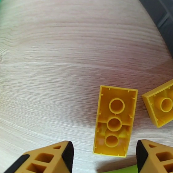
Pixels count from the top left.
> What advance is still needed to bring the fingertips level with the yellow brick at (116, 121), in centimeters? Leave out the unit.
2.5
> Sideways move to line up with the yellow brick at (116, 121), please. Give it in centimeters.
0.9 right
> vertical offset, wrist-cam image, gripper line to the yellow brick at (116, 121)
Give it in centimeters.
0.4 up
